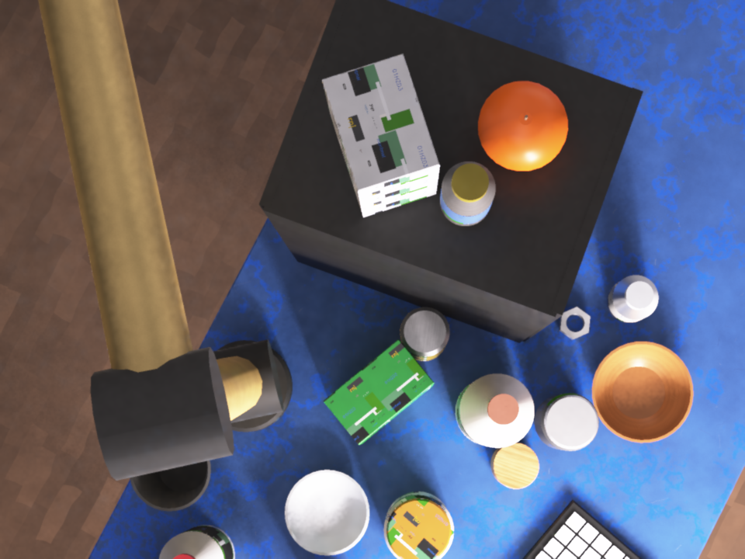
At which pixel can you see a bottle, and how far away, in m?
(467, 193), 1.361 m

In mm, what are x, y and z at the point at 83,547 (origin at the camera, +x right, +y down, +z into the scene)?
(-467, 433, 2736)

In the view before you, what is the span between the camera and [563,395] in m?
1.83

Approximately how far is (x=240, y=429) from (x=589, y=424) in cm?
39.2

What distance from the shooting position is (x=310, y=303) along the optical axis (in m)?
1.95

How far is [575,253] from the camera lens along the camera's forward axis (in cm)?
147.1

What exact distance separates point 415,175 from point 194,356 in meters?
0.25

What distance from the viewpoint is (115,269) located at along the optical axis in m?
1.22

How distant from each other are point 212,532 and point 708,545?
1.13 m

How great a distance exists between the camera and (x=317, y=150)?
1484mm

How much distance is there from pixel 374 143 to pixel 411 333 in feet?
1.71

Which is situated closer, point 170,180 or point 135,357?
point 135,357

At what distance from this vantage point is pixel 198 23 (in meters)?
2.81

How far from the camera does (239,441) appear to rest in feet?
6.35

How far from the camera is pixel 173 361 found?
3.922 feet

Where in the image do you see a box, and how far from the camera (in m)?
(382, 135), 1.316 m

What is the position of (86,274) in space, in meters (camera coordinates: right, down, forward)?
(-0.468, -0.008, 2.774)

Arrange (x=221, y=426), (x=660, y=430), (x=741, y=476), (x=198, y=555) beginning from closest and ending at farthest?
1. (x=221, y=426)
2. (x=198, y=555)
3. (x=660, y=430)
4. (x=741, y=476)

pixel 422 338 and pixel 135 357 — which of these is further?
pixel 422 338
